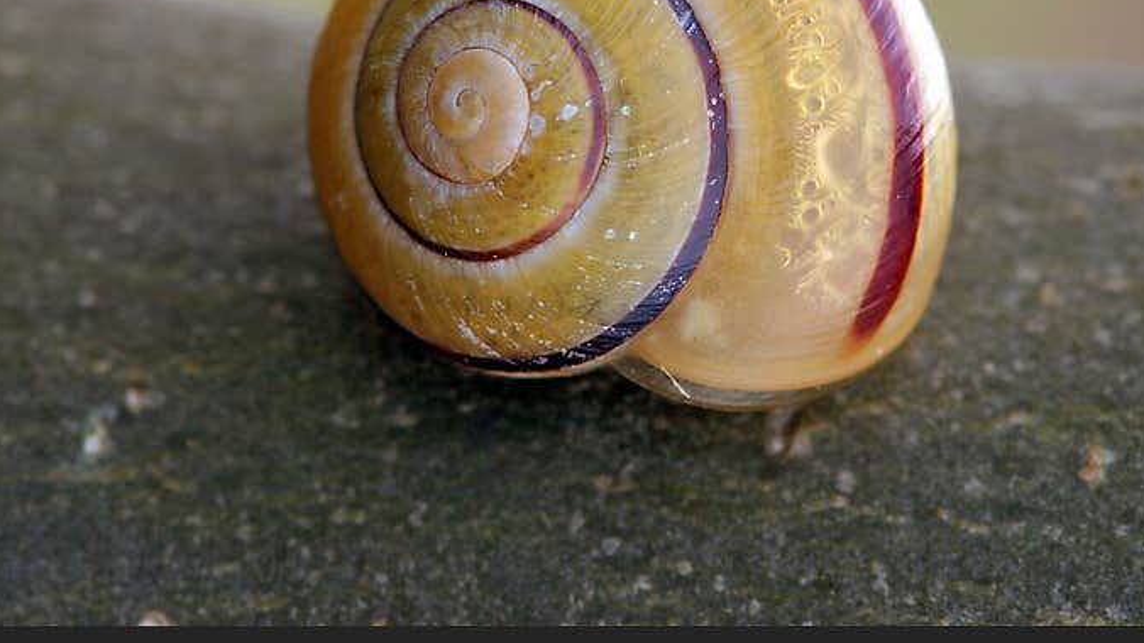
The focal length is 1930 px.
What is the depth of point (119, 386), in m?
0.06
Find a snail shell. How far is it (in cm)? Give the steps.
Position in the image: (635, 115)
Edges: (330, 14), (945, 217)
Apparent size = √((945 − 330)² + (217 − 14)²) = 648 px
Physical size ≈ 2.0 cm
Distance = focal length × physical size ÷ apparent size = 1930 × 2.0 ÷ 648 = 6.0 cm
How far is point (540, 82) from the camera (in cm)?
5.8
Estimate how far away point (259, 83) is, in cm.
7.4
